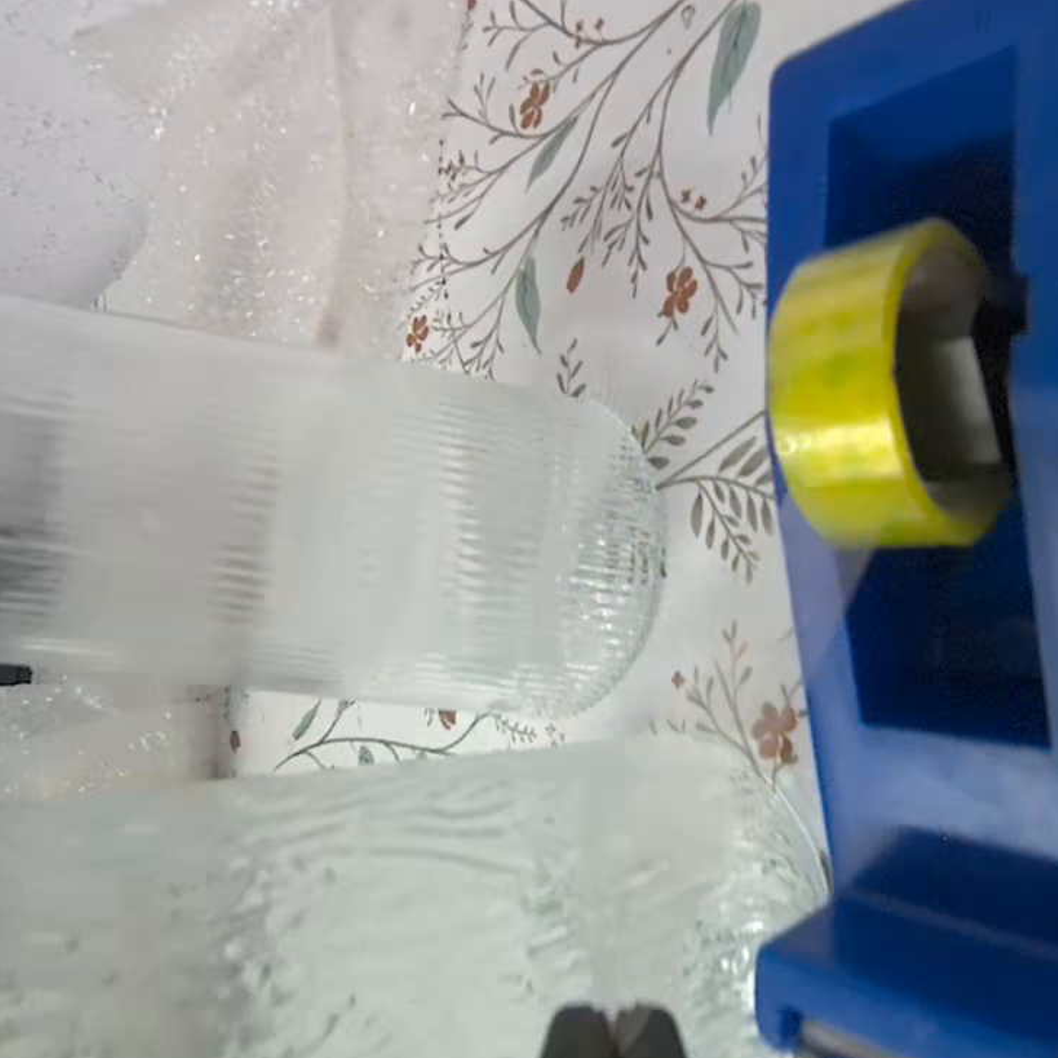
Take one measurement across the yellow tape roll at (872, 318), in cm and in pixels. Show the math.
Physical span: about 2.7 cm
Edges: (770, 403), (978, 378)
Span in pixels = sqrt((978 - 770)^2 + (403 - 378)^2) = 209 px
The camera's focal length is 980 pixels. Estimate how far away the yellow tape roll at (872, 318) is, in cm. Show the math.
Depth = focal length * physical span / span in pixels = 980 * 2.7 / 209 = 12.7 cm
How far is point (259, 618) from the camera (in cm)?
20.7
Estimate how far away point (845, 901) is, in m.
0.154
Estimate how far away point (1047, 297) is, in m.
0.122
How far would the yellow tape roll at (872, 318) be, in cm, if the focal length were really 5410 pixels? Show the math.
Depth = focal length * physical span / span in pixels = 5410 * 2.7 / 209 = 69.9 cm
